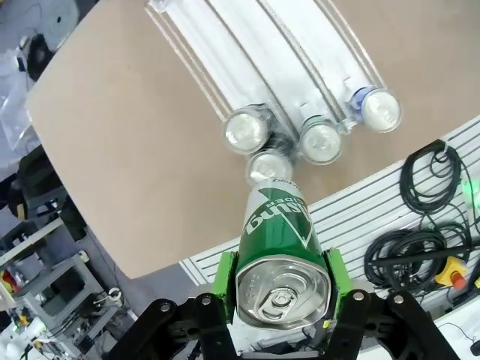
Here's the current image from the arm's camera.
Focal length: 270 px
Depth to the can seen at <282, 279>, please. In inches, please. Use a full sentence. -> Along the camera's viewing axis, the can seen at <282, 279> is 4.4 in out.
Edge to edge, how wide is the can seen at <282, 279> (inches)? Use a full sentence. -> The can seen at <282, 279> is roughly 1.6 in across.
